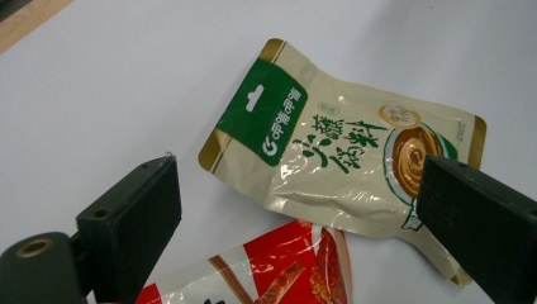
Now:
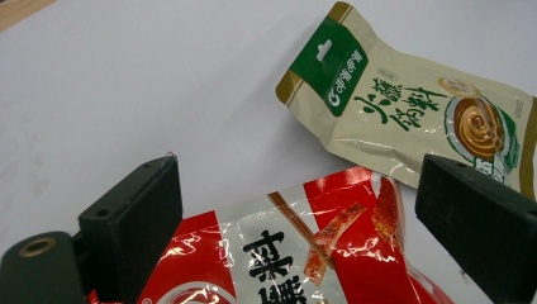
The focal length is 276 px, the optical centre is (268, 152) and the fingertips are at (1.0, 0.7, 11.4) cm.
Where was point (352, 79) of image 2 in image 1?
[290, 120]
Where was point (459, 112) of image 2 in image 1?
[398, 146]
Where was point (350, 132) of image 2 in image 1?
[288, 182]
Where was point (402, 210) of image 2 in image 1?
[347, 263]
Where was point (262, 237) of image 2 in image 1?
out of view
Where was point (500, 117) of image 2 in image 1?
[442, 145]
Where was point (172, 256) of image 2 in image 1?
out of view
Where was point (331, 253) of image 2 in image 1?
out of view
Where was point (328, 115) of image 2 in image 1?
[262, 169]
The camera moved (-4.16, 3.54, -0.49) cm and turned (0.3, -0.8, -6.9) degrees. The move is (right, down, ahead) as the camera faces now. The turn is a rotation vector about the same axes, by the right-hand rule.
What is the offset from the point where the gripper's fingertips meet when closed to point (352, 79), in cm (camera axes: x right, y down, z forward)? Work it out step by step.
Match in image 1: (290, 120)
Lens distortion: small
Corrected for the turn = (290, 120) rotated by (-0.3, 0.8, 6.9) degrees = (297, 125)
Shift in x = 297 - 352 = -55 px
Pixels from centre = 297 - 268 = 29 px
Depth = (focal length * move right - pixels from centre * move ahead) / shift = (276 * (-4.16) - 29 * (-0.49)) / (-55) = (-1148.16 - (-14.21)) / (-55) = -1133.95 / (-55) = 20.6 cm
Right of the camera = (x - centre x) * depth / focal length = (352 - 268) * 20.6 / 276 = 6.3 cm
Down from the camera = (y - centre y) * depth / focal length = (79 - 152) * 20.6 / 276 = -5.4 cm
Offset = (right, down, depth) - fingertips = (6.3, -5.4, 20.6) - (1.0, 0.7, 11.4) = (5.3, -6.1, 9.2) cm
Is that point where the fingertips would close? no
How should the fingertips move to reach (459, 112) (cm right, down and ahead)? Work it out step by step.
Match in image 1: (398, 146)
Lens distortion: small
Corrected for the turn = (398, 146) rotated by (-0.3, 0.8, 6.9) degrees = (402, 163)
Shift in x = 402 - 459 = -57 px
Pixels from centre = 402 - 268 = 134 px
Depth = (focal length * move right - pixels from centre * move ahead) / shift = (276 * (-4.16) - 134 * (-0.49)) / (-57) = (-1148.16 - (-65.66)) / (-57) = -1082.5 / (-57) = 19.0 cm
Right of the camera = (x - centre x) * depth / focal length = (459 - 268) * 19.0 / 276 = 13.1 cm
Down from the camera = (y - centre y) * depth / focal length = (112 - 152) * 19.0 / 276 = -2.8 cm
Offset = (right, down, depth) - fingertips = (13.1, -2.8, 19.0) - (1.0, 0.7, 11.4) = (12.1, -3.5, 7.6) cm
Is that point where the fingertips would close? no
